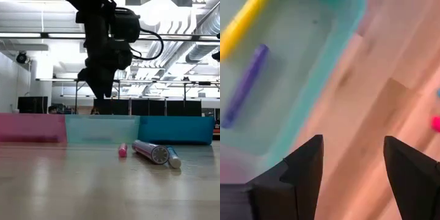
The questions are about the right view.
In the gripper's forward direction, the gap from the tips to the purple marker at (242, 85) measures 3 in.
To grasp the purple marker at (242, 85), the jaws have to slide left.
